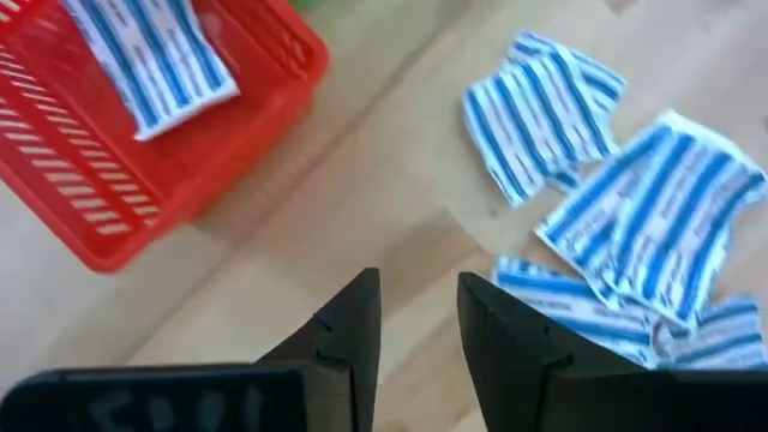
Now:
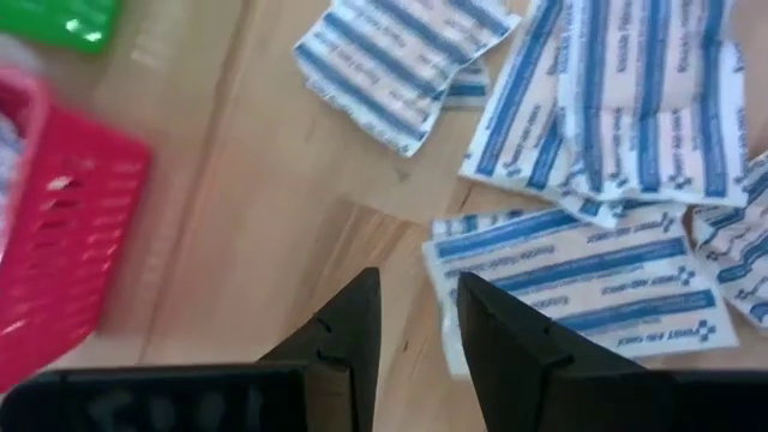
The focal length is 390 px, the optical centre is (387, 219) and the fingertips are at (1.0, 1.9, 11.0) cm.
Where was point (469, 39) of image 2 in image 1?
[582, 145]
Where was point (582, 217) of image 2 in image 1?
[598, 296]
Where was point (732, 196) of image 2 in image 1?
[689, 321]
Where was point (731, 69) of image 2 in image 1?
[722, 244]
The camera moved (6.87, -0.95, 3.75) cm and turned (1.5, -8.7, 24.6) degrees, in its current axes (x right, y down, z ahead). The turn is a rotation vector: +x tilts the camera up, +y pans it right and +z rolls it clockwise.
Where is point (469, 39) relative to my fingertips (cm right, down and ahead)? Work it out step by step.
In image 1: (582, 145)
Lens distortion: small
Without the rotation = (582, 145) rotated by (-1.5, 8.7, -24.6) degrees = (607, 56)
Shift in x = 607 - 469 = 138 px
Pixels from centre = 607 - 387 = 220 px
Depth = (focal length × move right - pixels from centre × move ahead) / shift = (390 × 6.87 - 220 × 3.75) / 138 = (2679.3 - 825) / 138 = 1854.3 / 138 = 13.4 cm
Right of the camera = (x - centre x) × depth / focal length = (469 - 387) × 13.4 / 390 = 2.8 cm
Down from the camera = (y - centre y) × depth / focal length = (39 - 219) × 13.4 / 390 = -6.2 cm
Offset = (right, down, depth) - fingertips = (2.8, -6.2, 13.4) - (1.0, 1.9, 11.0) = (1.8, -8.1, 2.4) cm
Between the fingers? no
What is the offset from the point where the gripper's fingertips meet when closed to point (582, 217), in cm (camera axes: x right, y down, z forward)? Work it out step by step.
In image 1: (598, 296)
Lens distortion: small
Without the rotation = (598, 296) rotated by (-1.5, 8.7, -24.6) degrees = (699, 196)
Shift in x = 699 - 582 = 117 px
Pixels from centre = 699 - 387 = 312 px
Depth = (focal length × move right - pixels from centre × move ahead) / shift = (390 × 6.87 - 312 × 3.75) / 117 = (2679.3 - 1170) / 117 = 1509.3 / 117 = 12.9 cm
Right of the camera = (x - centre x) × depth / focal length = (582 - 387) × 12.9 / 390 = 6.5 cm
Down from the camera = (y - centre y) × depth / focal length = (217 - 219) × 12.9 / 390 = -0.1 cm
Offset = (right, down, depth) - fingertips = (6.5, -0.1, 12.9) - (1.0, 1.9, 11.0) = (5.5, -2.0, 1.9) cm
Between the fingers? no
